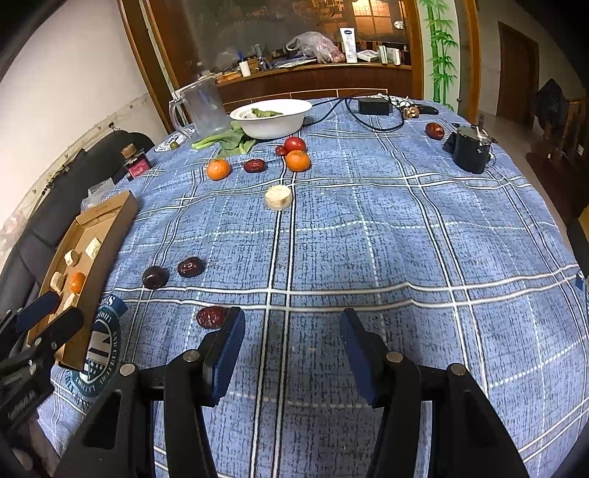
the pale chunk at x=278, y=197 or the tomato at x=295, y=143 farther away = the tomato
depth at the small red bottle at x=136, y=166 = 409 mm
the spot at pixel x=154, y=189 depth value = 360 mm
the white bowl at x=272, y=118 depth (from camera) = 312 mm
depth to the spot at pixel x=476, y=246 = 165 mm
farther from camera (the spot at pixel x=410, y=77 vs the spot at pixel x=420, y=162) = the spot at pixel x=410, y=77
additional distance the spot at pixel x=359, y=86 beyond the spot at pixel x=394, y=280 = 509 mm
